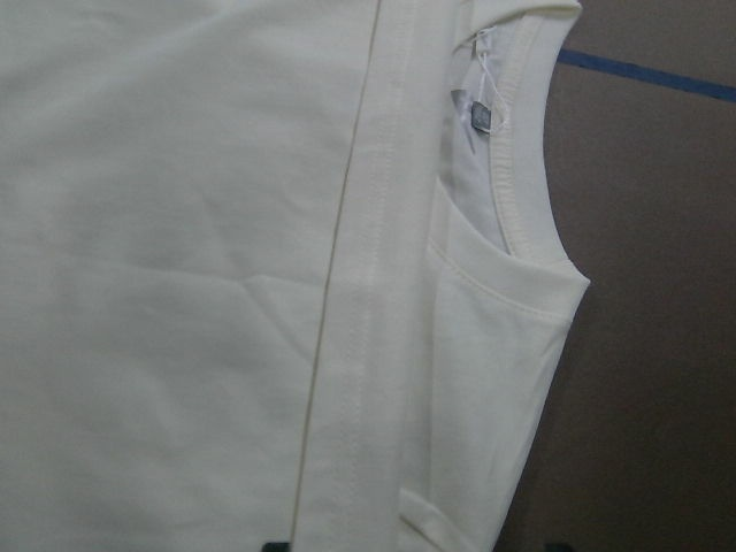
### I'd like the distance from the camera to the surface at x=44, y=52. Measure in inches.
Around 10 in.

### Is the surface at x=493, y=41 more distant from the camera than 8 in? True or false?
True

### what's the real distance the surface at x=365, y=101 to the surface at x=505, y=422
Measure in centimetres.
Approximately 17 cm.

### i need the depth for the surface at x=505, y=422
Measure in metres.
It's roughly 0.22 m from the lens.

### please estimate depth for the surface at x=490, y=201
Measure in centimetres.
Looks like 26 cm.

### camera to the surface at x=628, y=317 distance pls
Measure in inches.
About 10 in from the camera.

